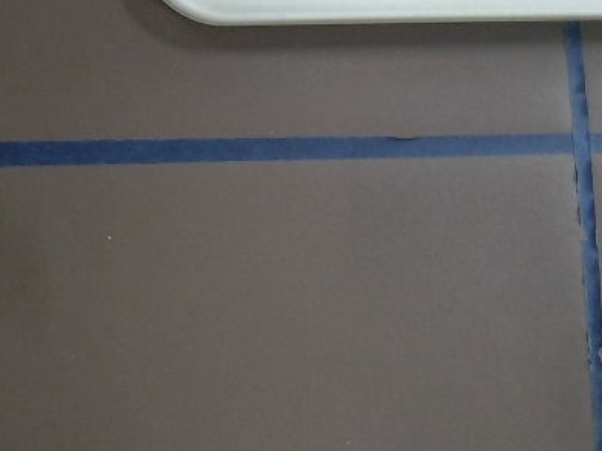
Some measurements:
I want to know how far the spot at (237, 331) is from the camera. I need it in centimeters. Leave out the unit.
29.4
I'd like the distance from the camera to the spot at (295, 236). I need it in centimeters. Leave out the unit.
30.6
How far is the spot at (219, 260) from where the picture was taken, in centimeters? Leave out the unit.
29.3
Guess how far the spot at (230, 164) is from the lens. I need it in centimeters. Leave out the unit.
29.7
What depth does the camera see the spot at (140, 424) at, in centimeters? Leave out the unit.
27.8
